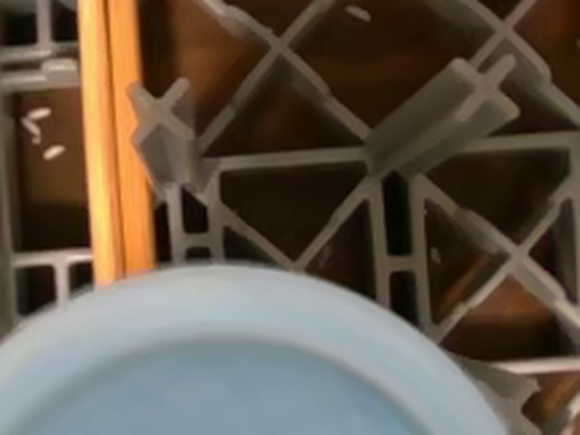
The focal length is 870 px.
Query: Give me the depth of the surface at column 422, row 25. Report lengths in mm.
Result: Measured from the camera, the surface at column 422, row 25 is 237 mm away.
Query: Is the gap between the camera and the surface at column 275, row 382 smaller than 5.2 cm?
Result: No
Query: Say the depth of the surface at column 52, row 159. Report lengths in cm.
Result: The z-distance from the camera to the surface at column 52, row 159 is 22.9 cm.
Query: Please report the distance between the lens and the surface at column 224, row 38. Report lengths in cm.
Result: From the lens, the surface at column 224, row 38 is about 22.9 cm away.
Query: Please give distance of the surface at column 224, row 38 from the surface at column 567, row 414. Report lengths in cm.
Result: As the crow flies, the surface at column 224, row 38 to the surface at column 567, row 414 is 12.7 cm.
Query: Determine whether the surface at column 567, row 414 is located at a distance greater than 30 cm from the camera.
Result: No
